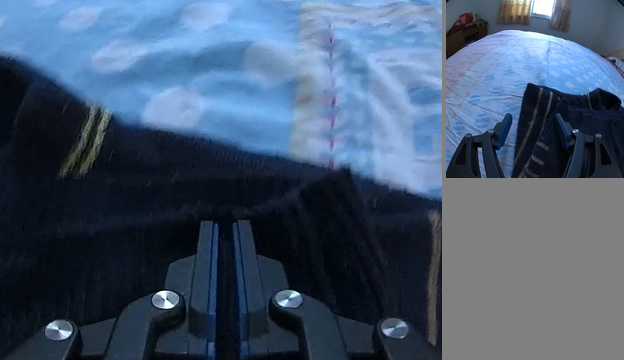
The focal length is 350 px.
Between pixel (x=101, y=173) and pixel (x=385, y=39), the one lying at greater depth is pixel (x=385, y=39).
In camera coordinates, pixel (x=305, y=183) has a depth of 0.127 metres.
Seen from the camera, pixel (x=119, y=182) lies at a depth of 0.136 metres.
